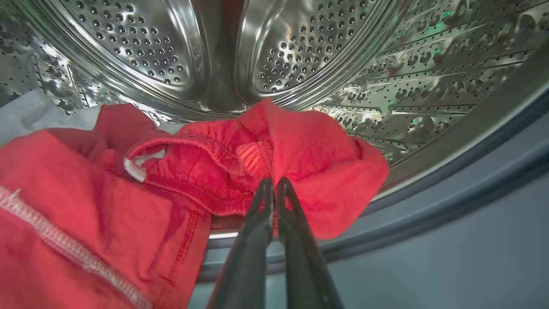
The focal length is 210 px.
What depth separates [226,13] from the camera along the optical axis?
0.867 feet
